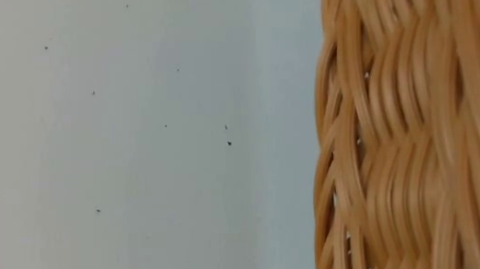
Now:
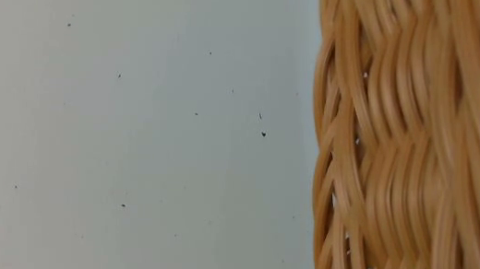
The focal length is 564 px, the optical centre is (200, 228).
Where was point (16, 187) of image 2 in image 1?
[1, 195]
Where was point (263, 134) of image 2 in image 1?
[229, 144]
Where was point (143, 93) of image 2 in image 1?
[119, 107]
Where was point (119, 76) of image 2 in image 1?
[96, 91]
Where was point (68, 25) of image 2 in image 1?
[48, 46]
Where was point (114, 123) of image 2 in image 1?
[92, 135]
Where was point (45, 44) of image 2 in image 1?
[27, 64]
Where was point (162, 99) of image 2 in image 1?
[136, 112]
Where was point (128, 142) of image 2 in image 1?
[106, 152]
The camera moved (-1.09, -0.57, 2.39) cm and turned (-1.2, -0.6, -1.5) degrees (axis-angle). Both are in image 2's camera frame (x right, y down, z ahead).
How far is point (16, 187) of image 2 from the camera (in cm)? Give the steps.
In image 1: (1, 195)
Lens distortion: small
With the camera's turn undone = (1, 195) rotated by (1.2, 0.6, 1.5) degrees = (8, 178)
Parallax in y = 178 - 187 = -9 px, too small to triangulate
Estimated depth ~ 26.1 cm
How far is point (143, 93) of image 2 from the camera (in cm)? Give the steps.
In image 1: (119, 107)
Lens distortion: small
With the camera's turn undone = (119, 107) rotated by (1.2, 0.6, 1.5) degrees = (128, 93)
Parallax in x = 128 - 143 = -15 px
Pixels from centre = 128 - 200 = -72 px
Depth = (focal length * move right - pixels from centre * move ahead) / parallax = (564 * (-1.09) - (-72) * 2.39) / (-15) = (-614.76 - (-172.08)) / (-15) = -442.68 / (-15) = 29.5 cm
